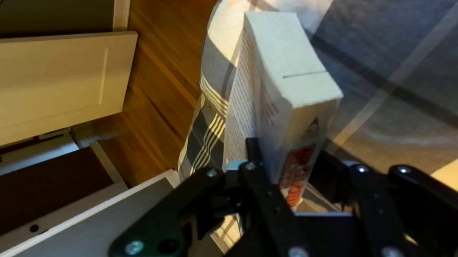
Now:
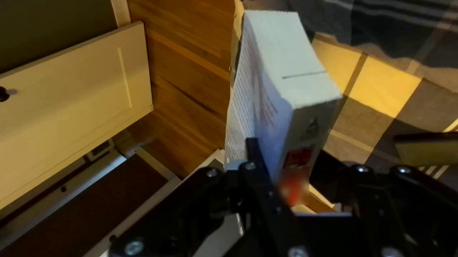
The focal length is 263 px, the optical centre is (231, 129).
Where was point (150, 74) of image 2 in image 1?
[129, 79]
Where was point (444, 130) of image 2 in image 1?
hidden
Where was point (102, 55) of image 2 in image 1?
[88, 51]
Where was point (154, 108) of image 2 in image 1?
[123, 110]
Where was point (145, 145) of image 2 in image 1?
[101, 141]
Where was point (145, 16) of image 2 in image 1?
[142, 29]
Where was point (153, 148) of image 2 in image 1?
[110, 147]
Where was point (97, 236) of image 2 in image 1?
[18, 221]
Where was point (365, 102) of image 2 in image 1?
hidden
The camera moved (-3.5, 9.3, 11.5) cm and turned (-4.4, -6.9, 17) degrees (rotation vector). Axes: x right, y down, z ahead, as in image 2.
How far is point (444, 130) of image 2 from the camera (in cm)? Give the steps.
In image 1: hidden, so can't triangulate
Estimated depth ~ 37.3 cm
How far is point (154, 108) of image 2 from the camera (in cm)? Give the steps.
In image 1: (123, 110)
Lens distortion: small
Corrected for the turn = (123, 110) rotated by (4.4, 6.9, -17) degrees = (154, 118)
Shift in y = 118 - 108 = 10 px
Pixels from centre = 118 - 129 = -11 px
Depth = (focal length * move down - pixels from centre * move ahead) / shift = (263 * 9.3 - (-11) * 11.5) / 10 = (2445.9 - (-126.5)) / 10 = 2572.4 / 10 = 257.2 cm
